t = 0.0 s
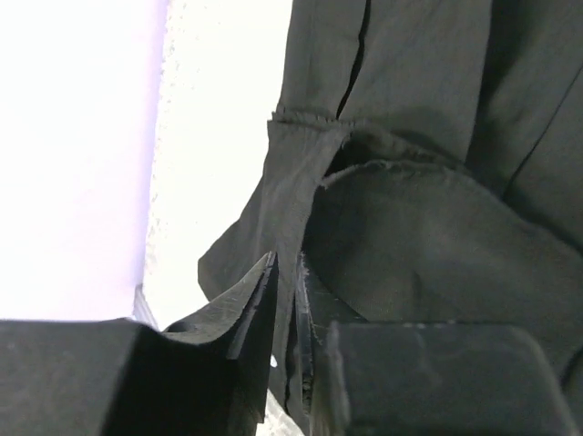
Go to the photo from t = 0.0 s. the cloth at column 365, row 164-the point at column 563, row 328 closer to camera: The point at column 563, row 328.
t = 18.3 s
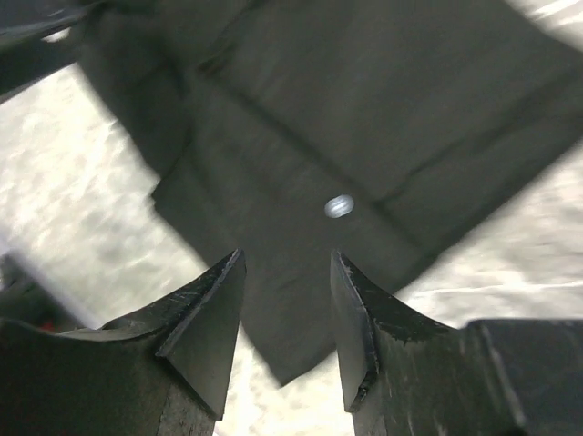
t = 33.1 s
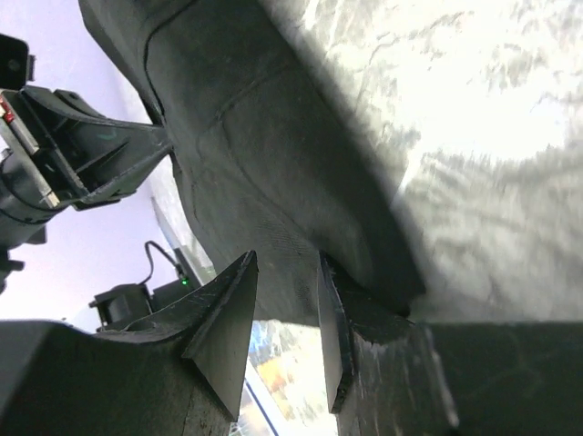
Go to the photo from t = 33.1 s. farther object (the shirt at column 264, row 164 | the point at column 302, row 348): The point at column 302, row 348.
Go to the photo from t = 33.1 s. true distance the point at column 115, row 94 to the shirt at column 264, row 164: 65.3 cm.
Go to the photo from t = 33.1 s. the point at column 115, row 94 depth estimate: 66.4 cm.
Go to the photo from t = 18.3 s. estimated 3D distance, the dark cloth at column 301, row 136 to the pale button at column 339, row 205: 5.2 cm.
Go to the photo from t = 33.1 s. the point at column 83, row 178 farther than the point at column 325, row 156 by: 15.4 cm.
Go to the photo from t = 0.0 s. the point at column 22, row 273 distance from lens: 58.5 cm.
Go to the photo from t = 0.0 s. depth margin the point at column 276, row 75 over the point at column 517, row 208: 14.2 cm.
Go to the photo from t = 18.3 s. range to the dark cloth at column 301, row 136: 23.0 cm.
